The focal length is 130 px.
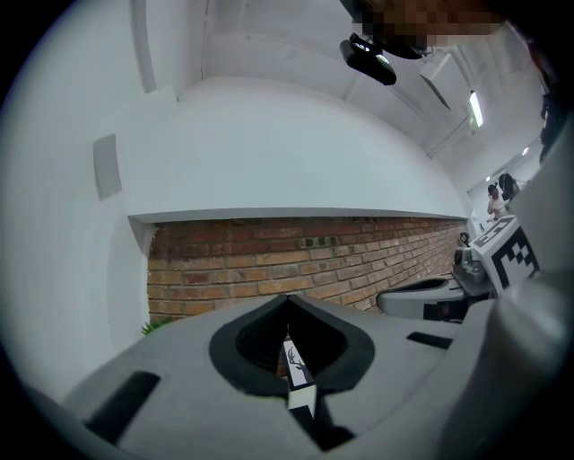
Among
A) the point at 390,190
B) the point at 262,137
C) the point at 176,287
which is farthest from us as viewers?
the point at 390,190

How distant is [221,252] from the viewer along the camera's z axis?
20.35 inches

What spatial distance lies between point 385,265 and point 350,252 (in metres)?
0.278

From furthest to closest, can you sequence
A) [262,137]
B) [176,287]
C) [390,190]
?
1. [390,190]
2. [262,137]
3. [176,287]

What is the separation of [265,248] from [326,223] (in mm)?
338

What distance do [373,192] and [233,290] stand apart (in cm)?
80.9

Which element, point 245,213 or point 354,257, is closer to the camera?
point 245,213

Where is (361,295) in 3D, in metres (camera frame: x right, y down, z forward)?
(0.375, 0.342, 0.590)

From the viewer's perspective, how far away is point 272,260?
556 millimetres

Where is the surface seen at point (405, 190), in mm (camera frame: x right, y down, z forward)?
(834, -266, 755)

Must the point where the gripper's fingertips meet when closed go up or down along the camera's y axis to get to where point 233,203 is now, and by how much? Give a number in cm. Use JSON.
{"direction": "up", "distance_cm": 13.7}

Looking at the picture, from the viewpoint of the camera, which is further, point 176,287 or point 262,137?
point 262,137

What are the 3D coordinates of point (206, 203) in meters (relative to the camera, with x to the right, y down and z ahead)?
(-0.277, -0.083, 0.418)

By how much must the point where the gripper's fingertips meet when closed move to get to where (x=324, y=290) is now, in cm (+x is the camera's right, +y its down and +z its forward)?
(15.5, 22.8, 44.9)

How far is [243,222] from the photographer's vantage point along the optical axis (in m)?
0.585

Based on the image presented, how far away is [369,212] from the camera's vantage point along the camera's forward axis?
65.2 centimetres

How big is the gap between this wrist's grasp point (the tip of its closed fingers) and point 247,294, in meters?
0.457

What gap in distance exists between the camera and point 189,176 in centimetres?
42.9

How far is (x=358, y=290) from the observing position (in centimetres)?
59.5

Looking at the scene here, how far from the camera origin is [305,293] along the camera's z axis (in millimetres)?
536

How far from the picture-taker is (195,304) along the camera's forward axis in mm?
417

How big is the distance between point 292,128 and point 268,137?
6.91 inches

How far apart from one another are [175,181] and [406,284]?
1.365 m

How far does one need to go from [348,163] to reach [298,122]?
0.394 metres

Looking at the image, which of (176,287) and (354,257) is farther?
(354,257)

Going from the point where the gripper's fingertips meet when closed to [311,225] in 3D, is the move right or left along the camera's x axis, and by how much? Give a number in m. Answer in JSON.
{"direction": "right", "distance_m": 0.112}

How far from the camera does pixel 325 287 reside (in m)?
0.565
